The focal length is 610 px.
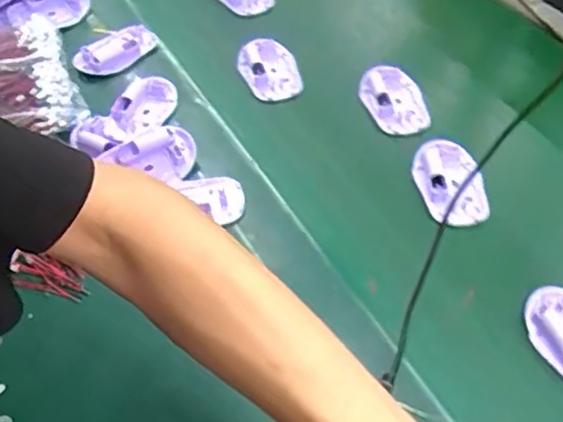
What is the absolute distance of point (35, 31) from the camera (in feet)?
2.178

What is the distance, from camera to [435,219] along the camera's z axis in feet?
1.837

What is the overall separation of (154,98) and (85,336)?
267 mm

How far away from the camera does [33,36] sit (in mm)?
658

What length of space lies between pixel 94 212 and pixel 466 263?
338 mm

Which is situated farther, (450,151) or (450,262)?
(450,151)

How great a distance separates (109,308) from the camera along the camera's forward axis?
1.648ft

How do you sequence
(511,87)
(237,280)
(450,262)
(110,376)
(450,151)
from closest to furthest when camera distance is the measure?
(237,280) → (110,376) → (450,262) → (450,151) → (511,87)

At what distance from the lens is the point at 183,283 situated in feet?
1.003

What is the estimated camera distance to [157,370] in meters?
0.471

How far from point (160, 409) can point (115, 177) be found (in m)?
0.208

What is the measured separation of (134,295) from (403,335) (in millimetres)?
244

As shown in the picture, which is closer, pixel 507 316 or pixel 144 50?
pixel 507 316

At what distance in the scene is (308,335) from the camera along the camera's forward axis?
308 mm

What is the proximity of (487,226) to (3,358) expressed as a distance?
0.425m

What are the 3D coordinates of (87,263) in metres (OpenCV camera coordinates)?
(-0.103, 0.028, 0.324)

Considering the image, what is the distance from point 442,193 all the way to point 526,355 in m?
0.162

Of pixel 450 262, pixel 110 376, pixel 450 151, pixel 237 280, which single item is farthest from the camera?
pixel 450 151

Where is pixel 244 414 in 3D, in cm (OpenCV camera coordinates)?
(-2.7, 14.9, 44.6)

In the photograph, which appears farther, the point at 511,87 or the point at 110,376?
the point at 511,87

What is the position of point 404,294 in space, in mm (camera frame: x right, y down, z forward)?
(104, 70, 513)

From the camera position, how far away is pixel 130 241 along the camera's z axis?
31.2cm

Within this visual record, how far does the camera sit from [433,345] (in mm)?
479
